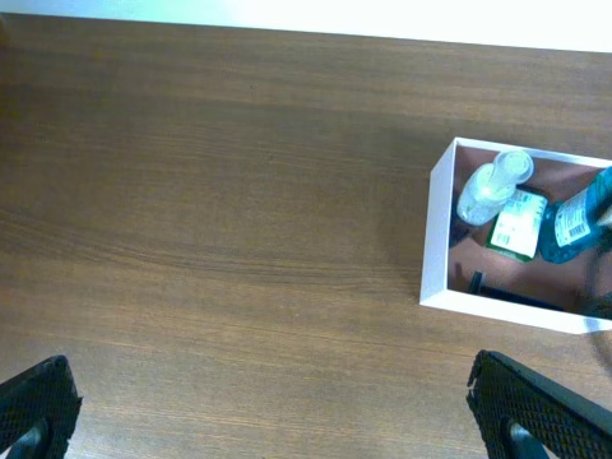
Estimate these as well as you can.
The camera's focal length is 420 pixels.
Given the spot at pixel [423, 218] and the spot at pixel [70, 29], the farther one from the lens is the spot at pixel [70, 29].
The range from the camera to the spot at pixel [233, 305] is 52 centimetres.
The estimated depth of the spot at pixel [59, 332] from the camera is 51 centimetres.
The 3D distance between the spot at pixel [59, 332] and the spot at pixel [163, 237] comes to 18 centimetres.
